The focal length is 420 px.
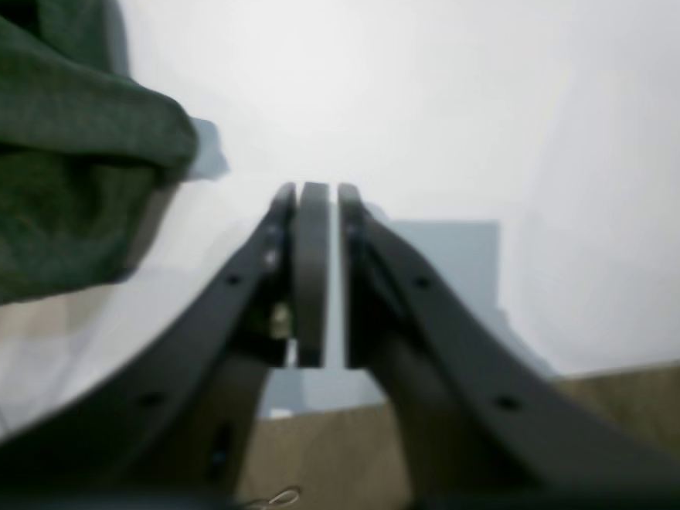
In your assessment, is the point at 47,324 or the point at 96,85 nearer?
the point at 96,85

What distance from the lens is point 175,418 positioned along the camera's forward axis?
5.3 centimetres

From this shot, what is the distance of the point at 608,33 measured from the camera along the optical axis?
132 millimetres

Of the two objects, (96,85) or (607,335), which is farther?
(607,335)

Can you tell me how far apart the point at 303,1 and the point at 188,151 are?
0.059 meters

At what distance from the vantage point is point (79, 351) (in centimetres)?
16.9

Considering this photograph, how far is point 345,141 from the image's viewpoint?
144 millimetres

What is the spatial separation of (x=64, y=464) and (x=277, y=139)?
0.118m

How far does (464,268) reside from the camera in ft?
0.512

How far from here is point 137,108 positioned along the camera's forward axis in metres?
0.121

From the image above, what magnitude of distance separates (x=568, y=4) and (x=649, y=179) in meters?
0.064

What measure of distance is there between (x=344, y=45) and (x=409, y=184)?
5.0 centimetres

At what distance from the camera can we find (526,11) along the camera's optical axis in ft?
0.431

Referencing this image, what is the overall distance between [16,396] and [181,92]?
0.148 m

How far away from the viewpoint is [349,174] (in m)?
0.147

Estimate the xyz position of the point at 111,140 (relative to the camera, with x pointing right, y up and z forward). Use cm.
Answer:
(-6.7, 3.4, 12.2)

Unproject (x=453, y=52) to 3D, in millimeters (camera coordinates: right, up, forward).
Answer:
(36, 65, 135)

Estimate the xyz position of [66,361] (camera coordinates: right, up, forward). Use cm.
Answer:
(-11.3, -4.4, 17.1)

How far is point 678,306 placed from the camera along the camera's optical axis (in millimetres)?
158
